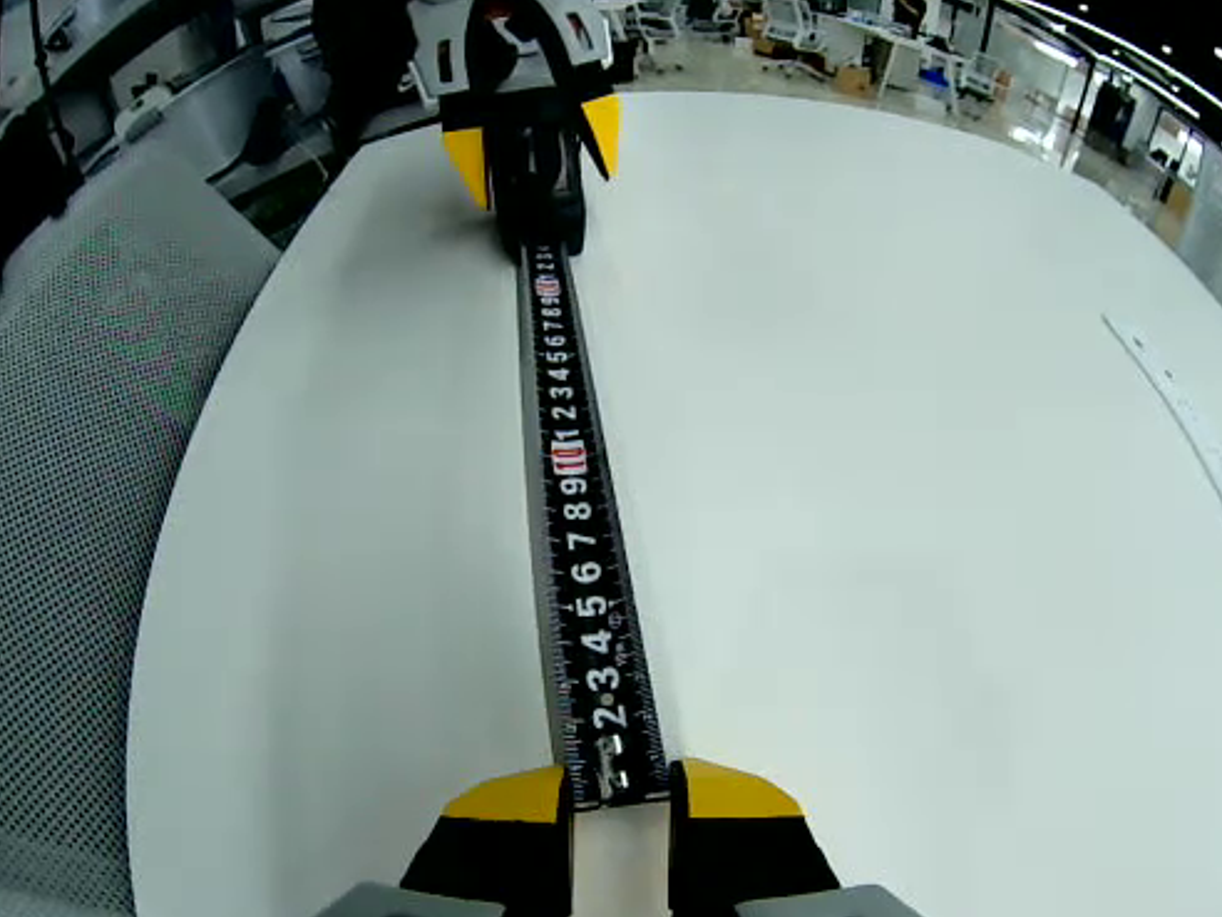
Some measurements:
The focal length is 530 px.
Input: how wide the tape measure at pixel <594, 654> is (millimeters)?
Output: 25 mm
